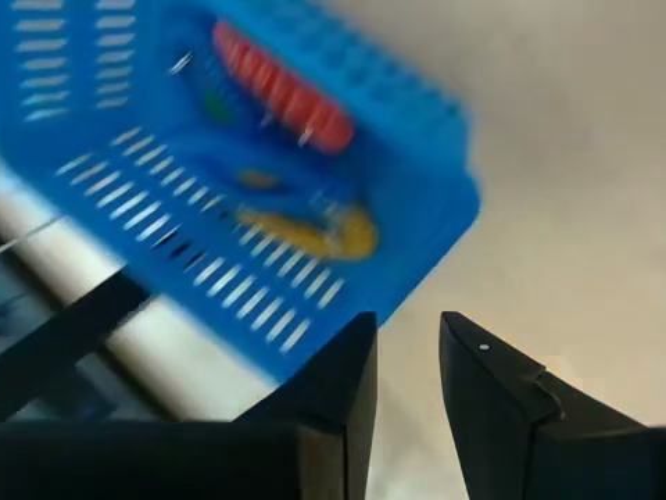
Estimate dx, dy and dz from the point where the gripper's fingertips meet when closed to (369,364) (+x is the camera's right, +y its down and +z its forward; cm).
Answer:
(-1.1, 0.0, -3.0)

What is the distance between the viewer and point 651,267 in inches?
5.09

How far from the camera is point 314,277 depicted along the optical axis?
188 millimetres

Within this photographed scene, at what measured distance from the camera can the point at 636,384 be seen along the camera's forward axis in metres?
0.153

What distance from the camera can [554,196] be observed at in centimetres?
13.4

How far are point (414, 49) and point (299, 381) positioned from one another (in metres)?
0.106

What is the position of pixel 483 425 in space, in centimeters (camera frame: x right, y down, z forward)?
(2.5, 3.0, 7.4)

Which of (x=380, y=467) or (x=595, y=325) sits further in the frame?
(x=380, y=467)

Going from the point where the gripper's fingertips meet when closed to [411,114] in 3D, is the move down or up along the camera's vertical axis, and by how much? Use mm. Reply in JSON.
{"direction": "up", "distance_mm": 48}

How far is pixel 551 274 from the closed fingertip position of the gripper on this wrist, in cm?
7.0

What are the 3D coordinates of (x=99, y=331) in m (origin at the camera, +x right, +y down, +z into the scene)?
(-0.081, 0.028, 0.162)

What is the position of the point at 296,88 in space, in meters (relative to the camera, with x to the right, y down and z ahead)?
(-0.008, -0.037, 0.104)

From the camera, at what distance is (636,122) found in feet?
0.369

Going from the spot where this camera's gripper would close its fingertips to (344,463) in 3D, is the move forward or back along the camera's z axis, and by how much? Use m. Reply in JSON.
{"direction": "back", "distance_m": 0.054}

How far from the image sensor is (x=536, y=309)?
158 millimetres

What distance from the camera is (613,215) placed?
0.418 feet

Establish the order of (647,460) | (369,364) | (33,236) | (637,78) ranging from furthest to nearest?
1. (33,236)
2. (637,78)
3. (369,364)
4. (647,460)

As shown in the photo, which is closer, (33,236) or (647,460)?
(647,460)

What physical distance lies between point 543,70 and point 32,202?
0.325m

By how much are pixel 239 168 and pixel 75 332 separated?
8.0 centimetres

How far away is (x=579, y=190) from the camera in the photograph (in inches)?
5.08

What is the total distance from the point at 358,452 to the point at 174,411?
374 millimetres

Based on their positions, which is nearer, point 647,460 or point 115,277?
point 647,460

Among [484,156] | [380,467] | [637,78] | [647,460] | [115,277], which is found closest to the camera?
[647,460]

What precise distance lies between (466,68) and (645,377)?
123 millimetres

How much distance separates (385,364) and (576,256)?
111mm

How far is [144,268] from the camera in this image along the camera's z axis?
0.171m
